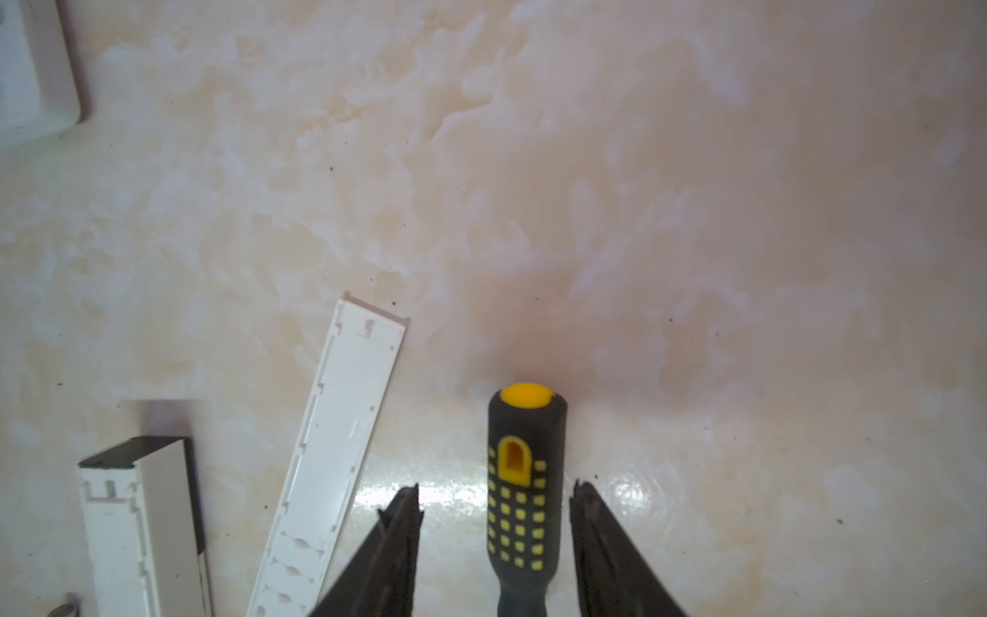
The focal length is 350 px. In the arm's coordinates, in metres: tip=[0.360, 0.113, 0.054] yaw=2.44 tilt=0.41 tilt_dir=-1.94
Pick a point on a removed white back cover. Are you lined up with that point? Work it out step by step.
Removed white back cover: pixel (365, 332)
Going straight down, the gripper lands at: (493, 475)
Gap right in the image ≈ -0.054 m
Gap up in the image ≈ 0.039 m
Image right, in the arm's axes = (cos(yaw), sin(yaw)) = (cos(2.44), sin(2.44)) = (-0.764, 0.645)
Image up, in the arm's axes = (-sin(yaw), cos(yaw)) = (-0.645, -0.764)
Move = gap right * image right + gap up * image up = -0.054 * (-0.764, 0.645) + 0.039 * (-0.645, -0.764) = (0.016, -0.065) m
New position = tip + move = (0.360, 0.113) + (0.016, -0.065) = (0.376, 0.048) m
Distance to move = sqrt(0.016^2 + (-0.065)^2) = 0.067 m
Lined up (within 0.02 m)? 0.067 >= 0.02, so no
